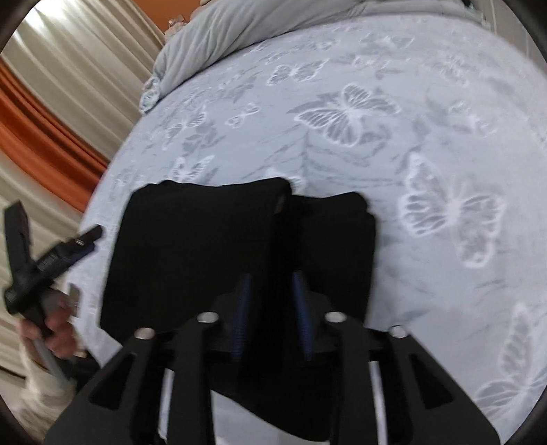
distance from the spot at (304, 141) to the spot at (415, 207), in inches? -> approximately 5.8 in
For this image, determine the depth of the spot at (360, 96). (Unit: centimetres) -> approximately 24.1 cm
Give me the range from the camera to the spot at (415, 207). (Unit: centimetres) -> approximately 15.3 cm
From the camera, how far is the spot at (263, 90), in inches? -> approximately 14.2 in
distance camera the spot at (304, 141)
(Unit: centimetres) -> approximately 24.0 cm
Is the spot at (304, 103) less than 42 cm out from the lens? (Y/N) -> Y
